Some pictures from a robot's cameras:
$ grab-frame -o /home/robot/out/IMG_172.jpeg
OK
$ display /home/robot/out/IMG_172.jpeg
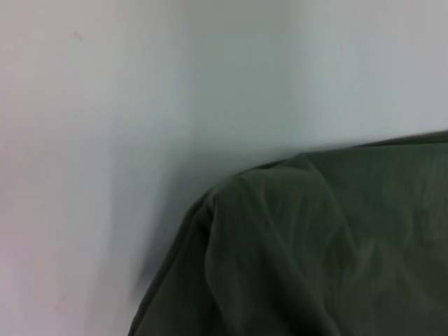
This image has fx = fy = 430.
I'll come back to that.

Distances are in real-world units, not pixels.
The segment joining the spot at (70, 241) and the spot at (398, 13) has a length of 0.29 meters.
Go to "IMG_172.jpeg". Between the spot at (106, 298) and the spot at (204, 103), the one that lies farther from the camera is the spot at (204, 103).
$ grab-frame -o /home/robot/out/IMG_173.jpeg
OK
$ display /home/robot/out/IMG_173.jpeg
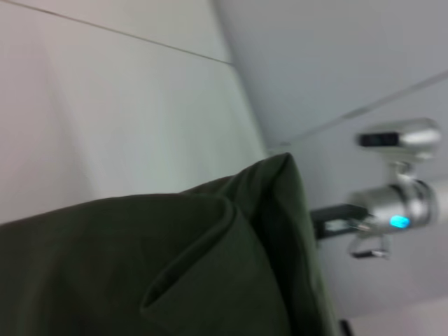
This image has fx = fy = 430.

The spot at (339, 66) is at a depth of 0.79 meters.
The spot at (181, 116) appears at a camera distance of 0.65 meters.
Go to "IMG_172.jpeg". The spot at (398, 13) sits 0.33 meters from the camera.
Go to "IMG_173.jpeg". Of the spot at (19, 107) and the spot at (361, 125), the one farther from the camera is the spot at (361, 125).
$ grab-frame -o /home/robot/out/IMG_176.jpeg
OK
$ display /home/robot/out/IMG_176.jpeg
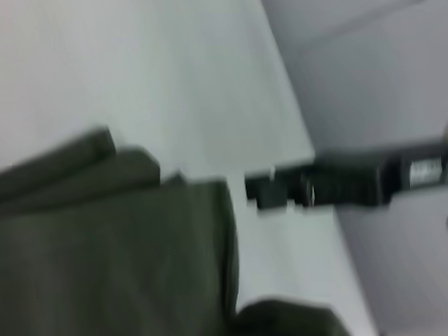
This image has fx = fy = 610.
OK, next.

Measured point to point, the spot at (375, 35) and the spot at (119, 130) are 0.42 meters apart.
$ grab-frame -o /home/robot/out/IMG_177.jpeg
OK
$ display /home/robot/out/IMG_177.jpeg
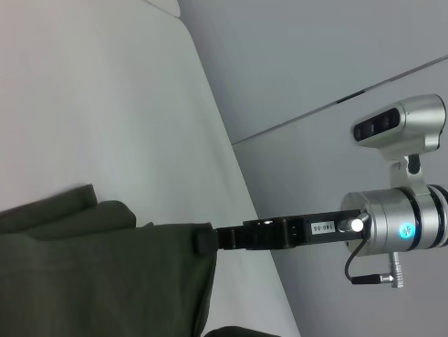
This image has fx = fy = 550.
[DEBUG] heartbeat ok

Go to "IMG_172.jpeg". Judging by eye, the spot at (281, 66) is 0.26 meters from the camera.
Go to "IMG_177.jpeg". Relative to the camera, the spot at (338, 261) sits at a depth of 0.81 meters.
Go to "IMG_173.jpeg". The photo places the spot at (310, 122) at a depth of 0.83 meters.
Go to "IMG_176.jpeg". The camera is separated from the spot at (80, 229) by 0.36 meters.
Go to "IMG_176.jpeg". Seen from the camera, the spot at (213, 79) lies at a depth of 0.60 meters.
